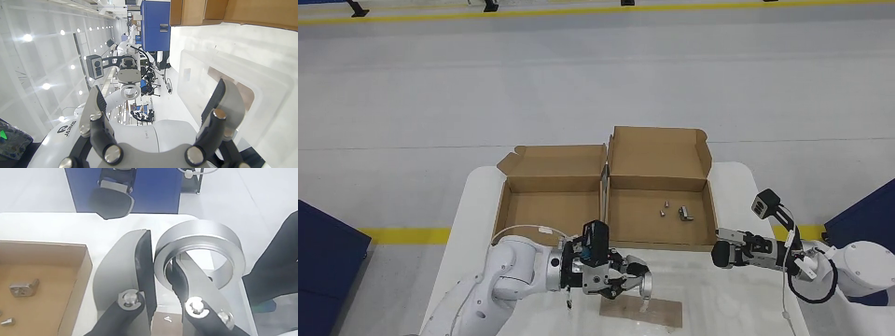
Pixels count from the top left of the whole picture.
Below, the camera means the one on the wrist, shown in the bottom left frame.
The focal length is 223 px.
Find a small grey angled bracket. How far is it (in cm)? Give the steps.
Location: (23, 287)
Edge pixels: (11, 292), (37, 286)
Apparent size = sqrt((37 - 11)**2 + (292 - 286)**2) = 27 px
Real size ~ 4.9 cm
Depth = focal length * real size / apparent size = 223 * 4.9 / 27 = 40.5 cm
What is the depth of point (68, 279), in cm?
46.1
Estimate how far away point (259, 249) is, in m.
1.616
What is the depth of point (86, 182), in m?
1.231
